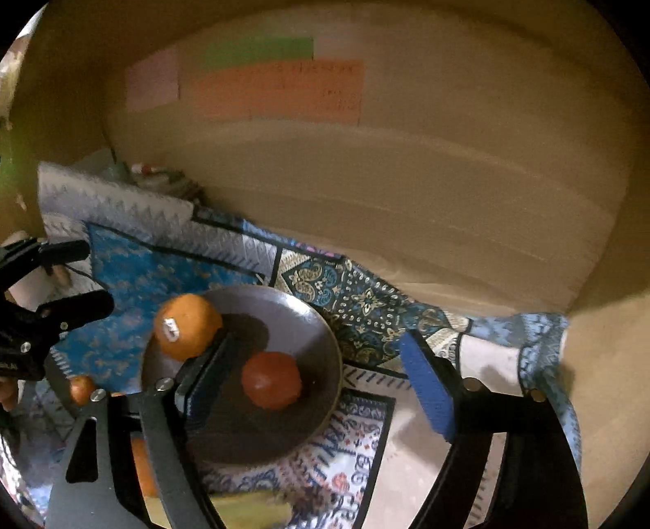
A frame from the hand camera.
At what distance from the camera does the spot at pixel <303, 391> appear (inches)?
7.8 in from the camera.
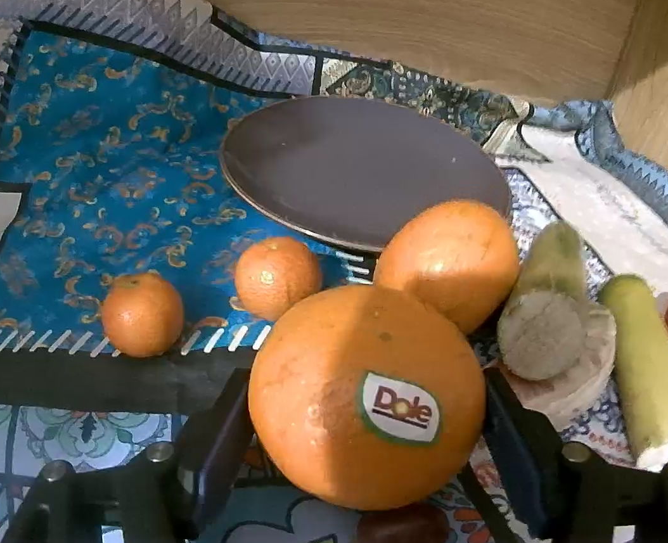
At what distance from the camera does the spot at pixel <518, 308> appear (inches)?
4.8 in from the camera.
